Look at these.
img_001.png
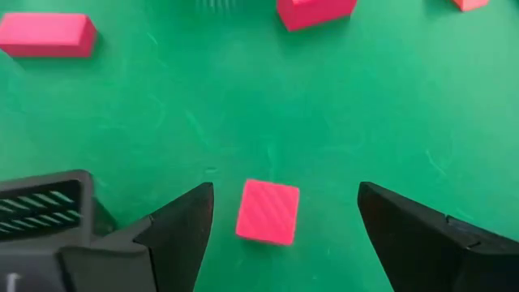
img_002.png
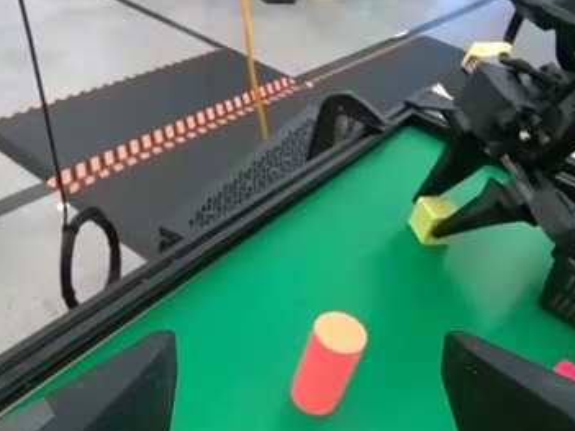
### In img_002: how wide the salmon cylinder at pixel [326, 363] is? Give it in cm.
3.0

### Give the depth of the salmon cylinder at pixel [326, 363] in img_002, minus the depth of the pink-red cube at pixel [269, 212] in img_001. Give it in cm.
16.2

